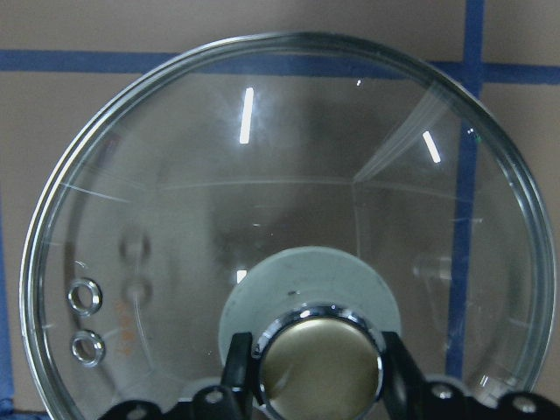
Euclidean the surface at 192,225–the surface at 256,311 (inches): 3
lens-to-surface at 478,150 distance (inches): 8
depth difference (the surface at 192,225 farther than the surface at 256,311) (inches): 2
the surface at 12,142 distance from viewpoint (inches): 8
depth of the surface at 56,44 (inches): 8
